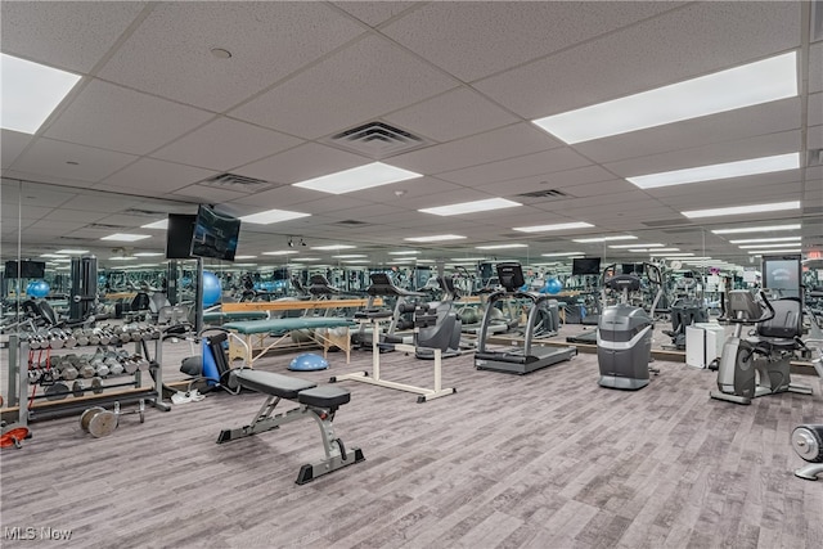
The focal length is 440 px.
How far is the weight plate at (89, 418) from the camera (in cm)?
351.8
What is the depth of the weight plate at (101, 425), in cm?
345.7
